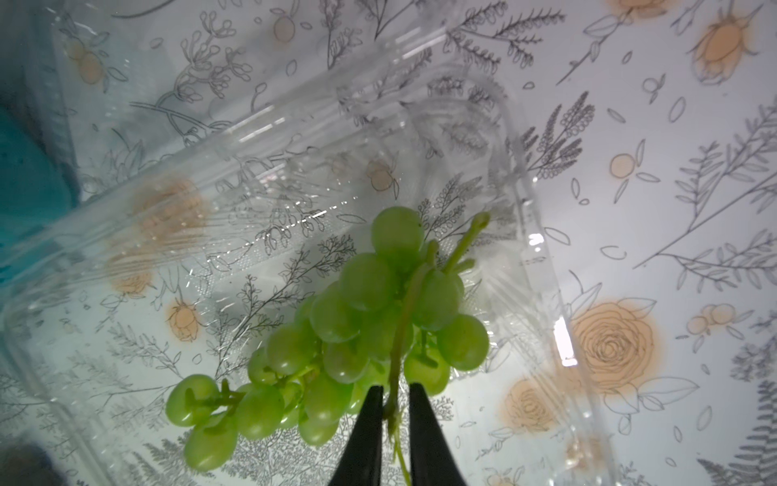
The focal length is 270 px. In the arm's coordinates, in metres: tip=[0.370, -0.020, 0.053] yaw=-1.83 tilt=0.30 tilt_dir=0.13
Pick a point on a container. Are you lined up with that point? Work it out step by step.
Container: pixel (168, 274)
Where the gripper would land: (393, 400)
Error right in the image ≈ -0.123 m
Error up in the image ≈ 0.026 m
Image right, in the arm's axes = (cos(yaw), sin(yaw)) = (cos(-1.83), sin(-1.83)) = (-0.256, -0.967)
Image up, in the arm's axes = (-sin(yaw), cos(yaw)) = (0.967, -0.256)
Move = error right × image right + error up × image up = -0.123 × (-0.256, -0.967) + 0.026 × (0.967, -0.256) = (0.057, 0.112) m
Goal = tip + move = (0.370, -0.020) + (0.057, 0.112) = (0.427, 0.092) m
Distance to move = √(0.057² + 0.112²) = 0.126 m
Lined up (within 0.02 m)? 0.126 ≥ 0.02, so no
